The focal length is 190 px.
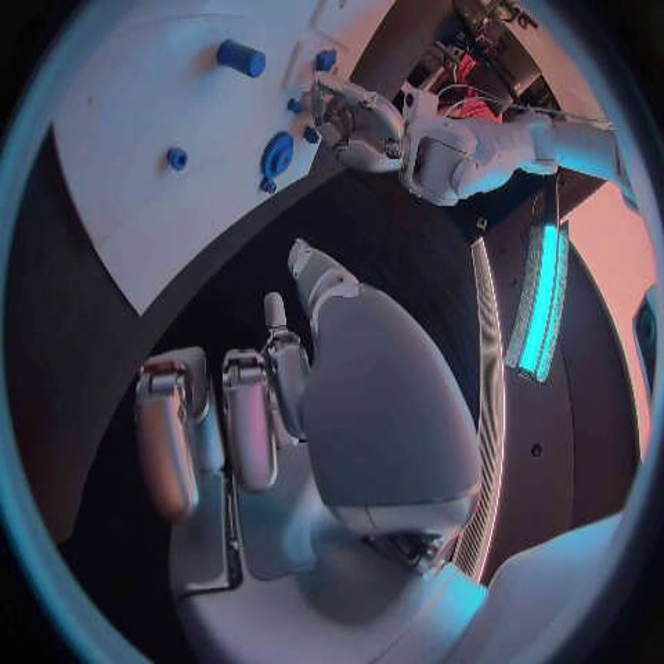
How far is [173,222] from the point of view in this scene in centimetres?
14.0

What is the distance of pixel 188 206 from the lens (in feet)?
0.48

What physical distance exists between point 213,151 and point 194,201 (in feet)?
0.16

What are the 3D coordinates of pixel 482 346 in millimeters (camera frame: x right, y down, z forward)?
(1378, 101, 1312)

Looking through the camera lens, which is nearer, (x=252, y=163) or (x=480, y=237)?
(x=252, y=163)

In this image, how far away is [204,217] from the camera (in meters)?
0.18

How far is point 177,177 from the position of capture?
0.362 ft

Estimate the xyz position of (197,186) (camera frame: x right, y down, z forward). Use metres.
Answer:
(-0.132, -0.120, 0.141)

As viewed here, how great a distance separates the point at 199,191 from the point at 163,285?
4.09 inches

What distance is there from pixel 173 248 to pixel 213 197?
0.07 meters

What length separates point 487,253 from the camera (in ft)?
5.46

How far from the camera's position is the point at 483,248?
175.2 cm

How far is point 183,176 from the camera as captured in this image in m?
0.12

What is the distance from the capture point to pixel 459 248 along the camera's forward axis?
173.1 centimetres

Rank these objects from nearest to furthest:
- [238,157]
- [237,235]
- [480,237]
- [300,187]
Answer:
[238,157], [237,235], [300,187], [480,237]

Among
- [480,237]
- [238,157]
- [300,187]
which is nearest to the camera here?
[238,157]

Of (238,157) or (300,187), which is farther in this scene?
(300,187)

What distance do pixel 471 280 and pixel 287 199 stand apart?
205.1 centimetres

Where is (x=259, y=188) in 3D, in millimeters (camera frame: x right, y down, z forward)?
(-106, -183, 252)

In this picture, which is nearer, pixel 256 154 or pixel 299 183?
pixel 256 154

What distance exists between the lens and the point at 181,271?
0.21 m

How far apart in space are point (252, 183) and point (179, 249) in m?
0.13

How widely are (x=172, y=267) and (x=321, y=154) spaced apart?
1.230ft
